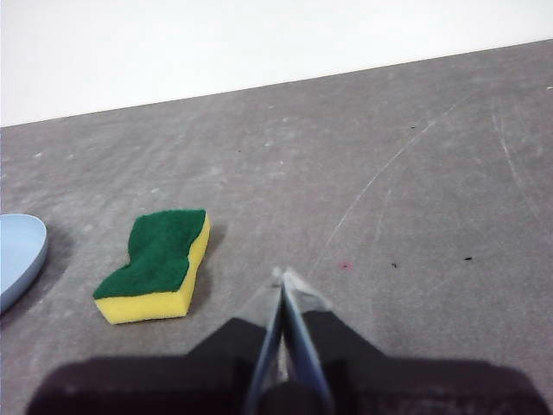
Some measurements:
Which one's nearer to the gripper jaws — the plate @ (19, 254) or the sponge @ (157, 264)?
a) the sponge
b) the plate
a)
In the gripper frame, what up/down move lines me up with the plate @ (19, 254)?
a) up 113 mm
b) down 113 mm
b)
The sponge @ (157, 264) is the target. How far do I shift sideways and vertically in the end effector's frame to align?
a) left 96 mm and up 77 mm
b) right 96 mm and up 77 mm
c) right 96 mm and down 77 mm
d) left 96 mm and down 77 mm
d)
